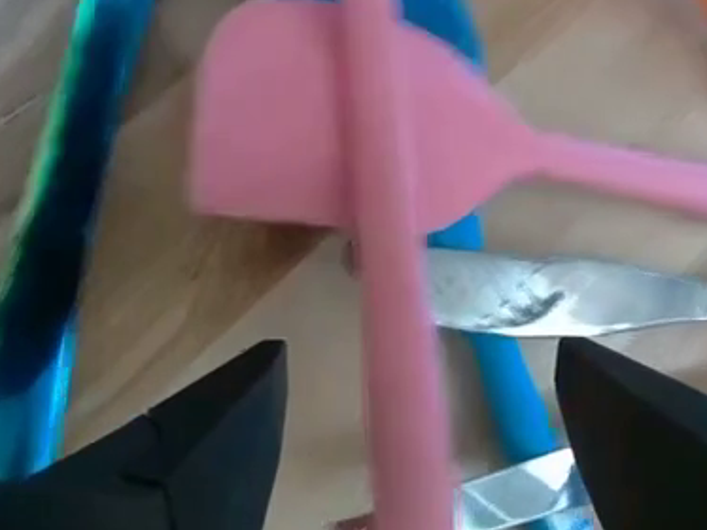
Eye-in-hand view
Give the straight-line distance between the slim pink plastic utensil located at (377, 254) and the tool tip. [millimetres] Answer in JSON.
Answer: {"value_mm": 22}
